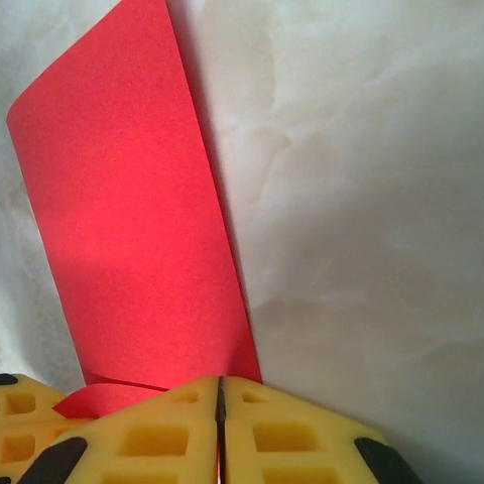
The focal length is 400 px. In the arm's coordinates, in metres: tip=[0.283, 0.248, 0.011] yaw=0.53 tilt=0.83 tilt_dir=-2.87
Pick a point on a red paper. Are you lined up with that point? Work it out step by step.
Red paper: at (105, 131)
Spot straight below the gripper: (229, 392)
Gap right in the picture ≈ -0.044 m
Gap up in the picture ≈ 0.061 m
Picture right, in the arm's axes = (cos(yaw), sin(yaw)) = (cos(0.53), sin(0.53)) = (0.863, 0.506)
Picture up, in the arm's axes = (-sin(yaw), cos(yaw)) = (-0.506, 0.863)
Move = gap right · picture right + gap up · picture up = -0.044 · (0.863, 0.506) + 0.061 · (-0.506, 0.863) = (-0.069, 0.030) m
Target = tip + move = (0.283, 0.248) + (-0.069, 0.030) = (0.214, 0.278) m
Distance to move = √((-0.069)² + 0.030²) = 0.075 m
Lined up (within 0.02 m)? 0.075 ≥ 0.02, so no
